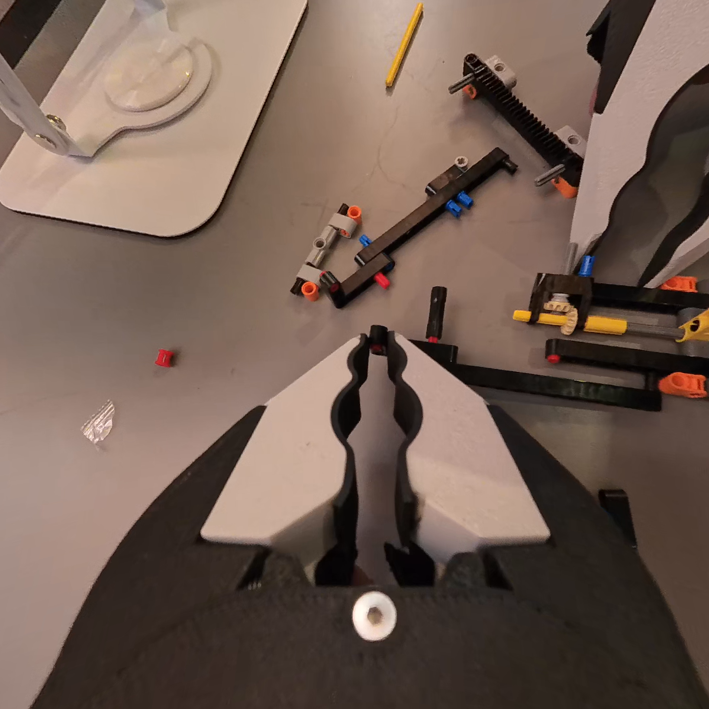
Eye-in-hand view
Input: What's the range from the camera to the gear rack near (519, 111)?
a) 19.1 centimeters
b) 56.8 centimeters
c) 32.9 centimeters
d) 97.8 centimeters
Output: a) 19.1 centimeters
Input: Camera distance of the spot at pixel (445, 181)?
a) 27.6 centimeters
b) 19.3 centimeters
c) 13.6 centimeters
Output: b) 19.3 centimeters
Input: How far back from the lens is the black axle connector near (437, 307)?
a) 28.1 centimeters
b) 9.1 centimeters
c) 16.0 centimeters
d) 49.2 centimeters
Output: c) 16.0 centimeters
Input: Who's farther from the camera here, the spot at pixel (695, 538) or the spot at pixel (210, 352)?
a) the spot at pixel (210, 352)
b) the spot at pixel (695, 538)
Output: a) the spot at pixel (210, 352)
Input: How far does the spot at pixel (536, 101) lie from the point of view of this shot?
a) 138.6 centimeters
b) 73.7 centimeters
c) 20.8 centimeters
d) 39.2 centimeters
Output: c) 20.8 centimeters
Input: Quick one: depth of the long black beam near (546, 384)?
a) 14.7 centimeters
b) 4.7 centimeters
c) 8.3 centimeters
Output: a) 14.7 centimeters
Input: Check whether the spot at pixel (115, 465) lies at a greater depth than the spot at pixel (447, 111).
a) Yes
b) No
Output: b) No
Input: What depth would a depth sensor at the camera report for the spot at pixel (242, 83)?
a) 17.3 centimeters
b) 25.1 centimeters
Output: b) 25.1 centimeters
